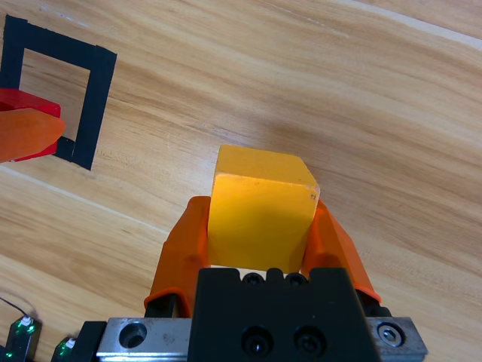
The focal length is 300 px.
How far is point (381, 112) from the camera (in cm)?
21.8
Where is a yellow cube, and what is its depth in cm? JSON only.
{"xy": [265, 190], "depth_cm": 11.6}
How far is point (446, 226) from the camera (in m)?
0.23
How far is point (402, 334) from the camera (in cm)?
7.7
